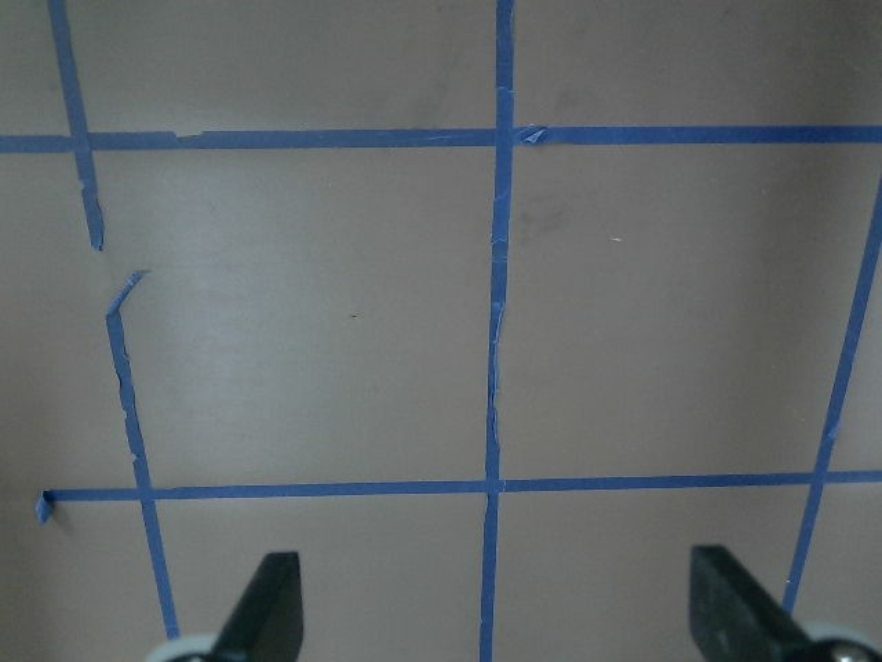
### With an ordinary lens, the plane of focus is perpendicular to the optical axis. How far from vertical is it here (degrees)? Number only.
70

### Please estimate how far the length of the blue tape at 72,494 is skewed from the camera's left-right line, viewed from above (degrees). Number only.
1

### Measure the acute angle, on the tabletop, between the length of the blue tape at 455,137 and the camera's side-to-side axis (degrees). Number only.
1

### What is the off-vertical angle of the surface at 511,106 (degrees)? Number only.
90

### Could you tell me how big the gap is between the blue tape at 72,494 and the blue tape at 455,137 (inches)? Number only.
9.0

